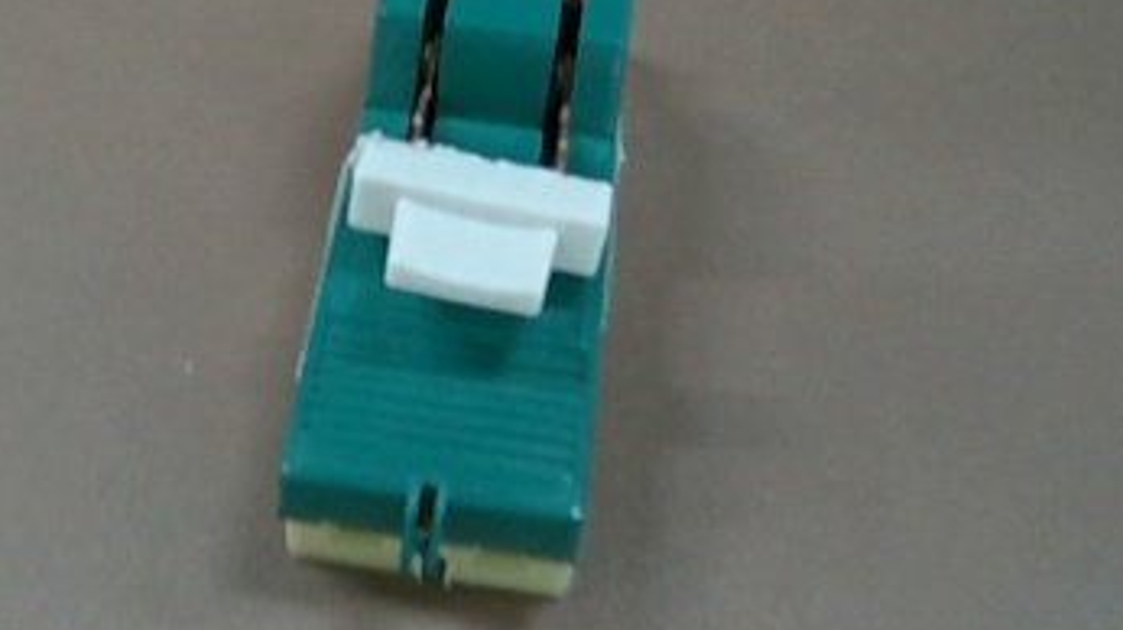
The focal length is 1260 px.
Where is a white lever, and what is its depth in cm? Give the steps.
Position in the image: (478, 225)
Opposite edges: (348, 202), (599, 256)
Apparent size = √((599 - 348)² + (256 - 202)²) = 257 px
Physical size ≈ 3.7 cm
Distance = focal length × physical size / apparent size = 1260 × 3.7 / 257 = 18.1 cm
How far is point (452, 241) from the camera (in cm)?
17.8
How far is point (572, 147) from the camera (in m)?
0.205
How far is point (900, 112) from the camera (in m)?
0.257
